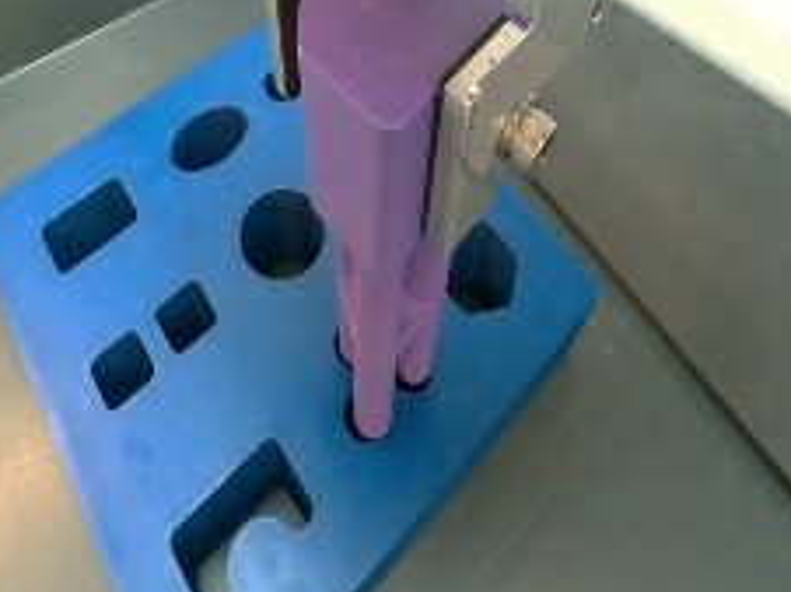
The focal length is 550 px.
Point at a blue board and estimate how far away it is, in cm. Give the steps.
Location: (127, 303)
Edge pixels: (21, 180), (424, 516)
Size in pixels = √((424 - 21)² + (516 - 180)²) = 525 px
True size ≈ 24.1 cm
Distance from the camera = focal length · true size / size in pixels = 550 · 24.1 / 525 = 25.2 cm
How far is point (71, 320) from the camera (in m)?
0.25
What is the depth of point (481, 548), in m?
0.26
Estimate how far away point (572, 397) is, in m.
0.29
